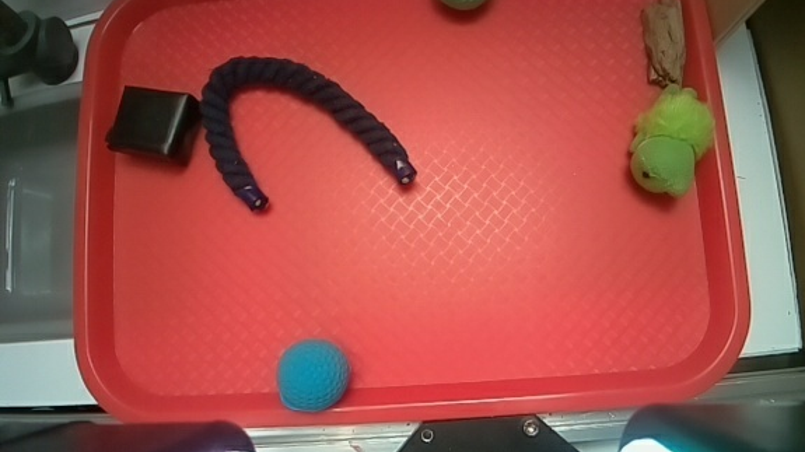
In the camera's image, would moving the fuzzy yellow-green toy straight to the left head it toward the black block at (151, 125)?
yes
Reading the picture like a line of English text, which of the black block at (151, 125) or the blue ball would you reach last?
the blue ball
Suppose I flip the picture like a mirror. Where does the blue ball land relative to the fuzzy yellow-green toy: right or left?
right
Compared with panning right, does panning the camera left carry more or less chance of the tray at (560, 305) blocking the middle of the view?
less
